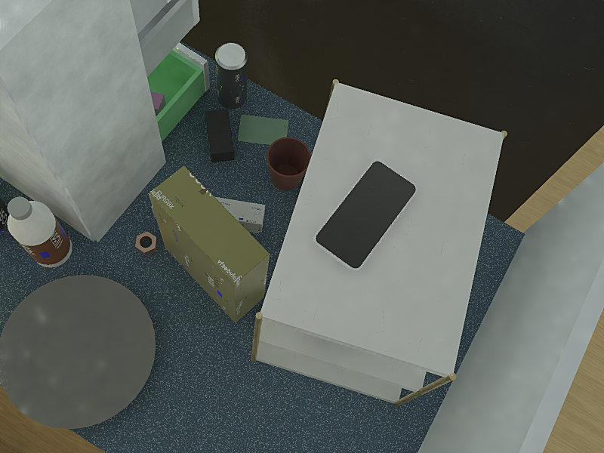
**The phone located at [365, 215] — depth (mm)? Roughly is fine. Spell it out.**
Eight hundred forty-three millimetres.

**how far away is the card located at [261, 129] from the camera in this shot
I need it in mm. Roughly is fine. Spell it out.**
One thousand two hundred twenty-five millimetres.

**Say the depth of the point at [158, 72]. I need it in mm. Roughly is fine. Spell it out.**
One thousand two hundred twenty-eight millimetres.

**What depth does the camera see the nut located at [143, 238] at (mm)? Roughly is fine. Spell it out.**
One thousand one hundred twenty-six millimetres.

